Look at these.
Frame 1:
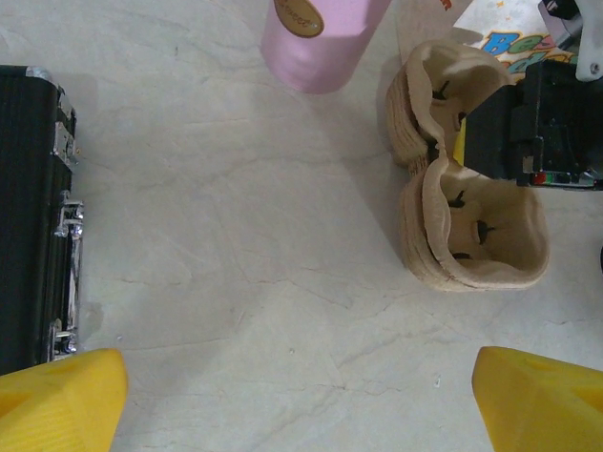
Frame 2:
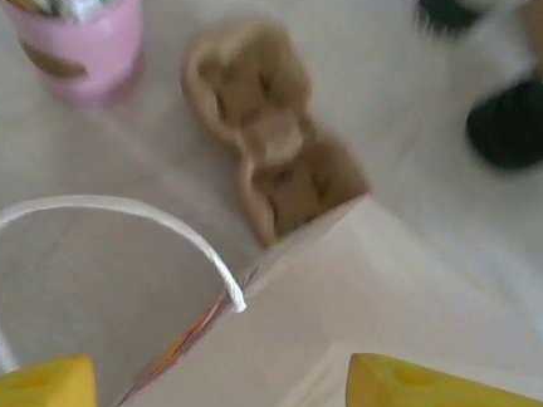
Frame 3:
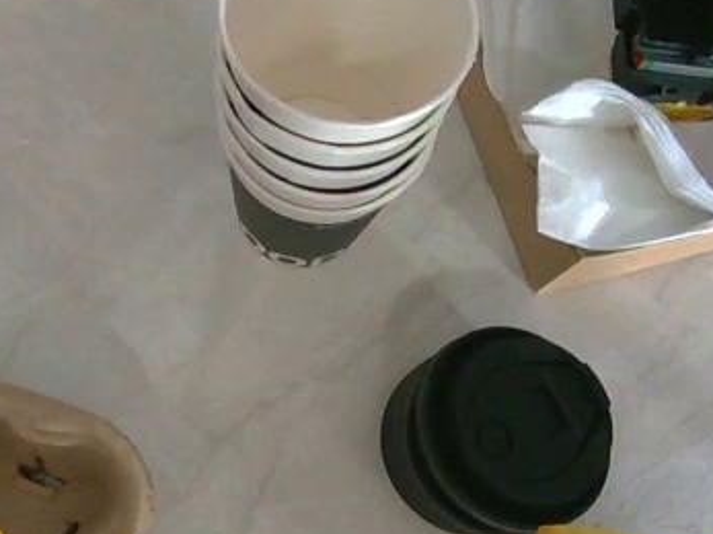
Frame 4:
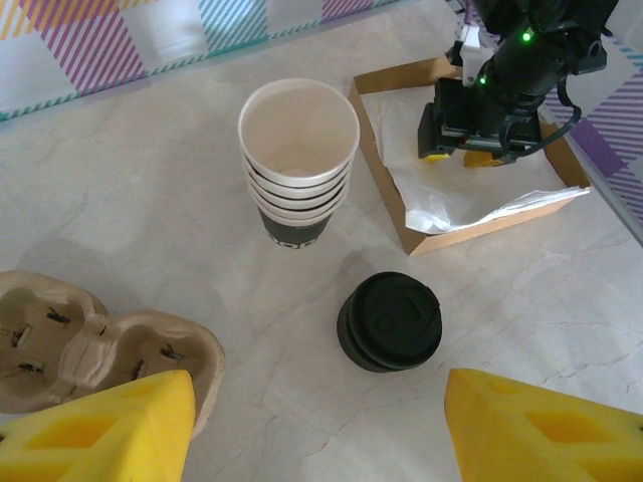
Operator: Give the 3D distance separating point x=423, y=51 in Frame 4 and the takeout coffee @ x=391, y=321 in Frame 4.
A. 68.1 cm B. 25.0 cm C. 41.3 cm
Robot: C.
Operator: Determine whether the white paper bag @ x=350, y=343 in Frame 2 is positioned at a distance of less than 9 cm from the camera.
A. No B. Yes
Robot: A.
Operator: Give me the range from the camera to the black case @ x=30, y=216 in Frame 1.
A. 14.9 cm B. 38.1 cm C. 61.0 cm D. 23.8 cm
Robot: D.
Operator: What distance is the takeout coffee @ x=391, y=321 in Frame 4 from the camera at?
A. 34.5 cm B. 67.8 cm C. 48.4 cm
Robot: A.
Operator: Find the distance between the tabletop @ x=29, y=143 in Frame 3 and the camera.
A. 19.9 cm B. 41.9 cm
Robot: B.
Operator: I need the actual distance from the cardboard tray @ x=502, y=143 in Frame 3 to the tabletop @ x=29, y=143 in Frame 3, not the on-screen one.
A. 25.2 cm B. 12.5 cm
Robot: A.
